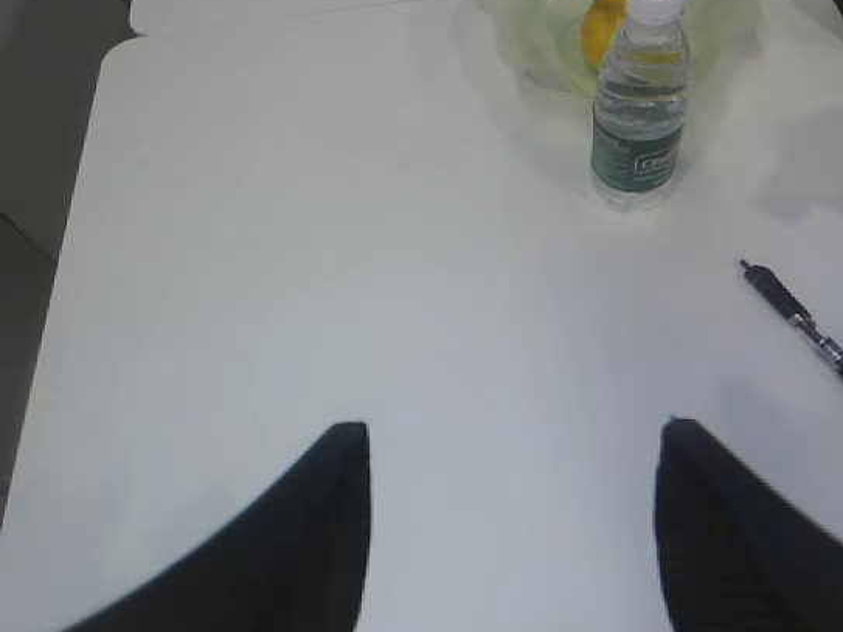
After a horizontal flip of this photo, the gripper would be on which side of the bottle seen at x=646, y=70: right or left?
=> right
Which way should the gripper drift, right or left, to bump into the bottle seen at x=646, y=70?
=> right
